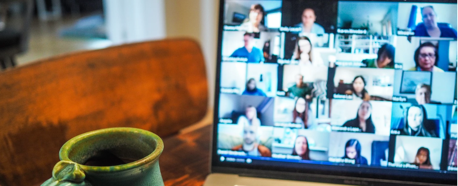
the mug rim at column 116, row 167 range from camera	15.6in
